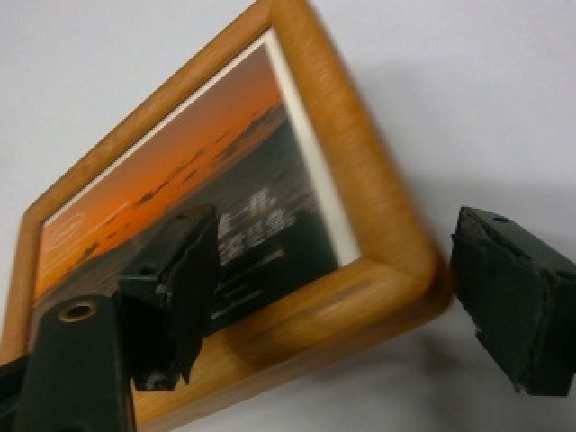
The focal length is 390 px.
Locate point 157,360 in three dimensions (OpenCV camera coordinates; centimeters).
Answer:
(-2.3, 2.6, 7.1)

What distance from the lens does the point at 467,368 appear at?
115 mm

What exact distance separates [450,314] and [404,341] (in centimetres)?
1.7

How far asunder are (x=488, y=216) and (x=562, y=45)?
4.47 inches

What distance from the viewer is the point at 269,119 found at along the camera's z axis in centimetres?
12.2

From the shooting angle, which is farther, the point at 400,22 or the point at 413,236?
the point at 400,22

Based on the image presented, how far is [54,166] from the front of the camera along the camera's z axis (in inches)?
9.70

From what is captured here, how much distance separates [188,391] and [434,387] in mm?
73

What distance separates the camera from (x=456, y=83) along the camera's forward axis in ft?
0.53

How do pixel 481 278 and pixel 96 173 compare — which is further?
pixel 96 173

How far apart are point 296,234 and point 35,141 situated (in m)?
0.25

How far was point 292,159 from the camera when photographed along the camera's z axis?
0.11 meters

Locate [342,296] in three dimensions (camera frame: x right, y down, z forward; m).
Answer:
(0.013, 0.019, 0.093)

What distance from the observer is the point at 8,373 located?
6.3 centimetres

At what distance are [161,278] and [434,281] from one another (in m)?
0.06

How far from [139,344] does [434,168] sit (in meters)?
0.12

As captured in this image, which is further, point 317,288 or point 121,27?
point 121,27

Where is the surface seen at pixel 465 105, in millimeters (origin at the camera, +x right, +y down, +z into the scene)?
(72, -45, 156)

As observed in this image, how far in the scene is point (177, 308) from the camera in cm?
7.1

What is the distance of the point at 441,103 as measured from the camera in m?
0.16

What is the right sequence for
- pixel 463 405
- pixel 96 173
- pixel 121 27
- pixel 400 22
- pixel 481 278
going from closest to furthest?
pixel 481 278, pixel 463 405, pixel 96 173, pixel 400 22, pixel 121 27

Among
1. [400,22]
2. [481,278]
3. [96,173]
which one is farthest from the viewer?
[400,22]

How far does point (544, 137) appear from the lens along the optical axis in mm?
138
